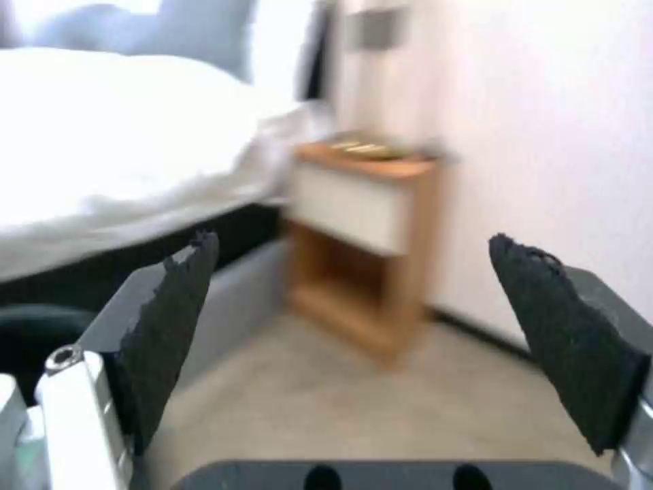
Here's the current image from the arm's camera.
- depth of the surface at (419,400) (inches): 35
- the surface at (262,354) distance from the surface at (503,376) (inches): 29
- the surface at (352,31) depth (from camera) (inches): 47
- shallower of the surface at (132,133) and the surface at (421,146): surface at (132,133)
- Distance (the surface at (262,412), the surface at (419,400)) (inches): 16
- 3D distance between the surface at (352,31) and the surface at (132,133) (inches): 32
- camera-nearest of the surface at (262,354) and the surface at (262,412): surface at (262,412)
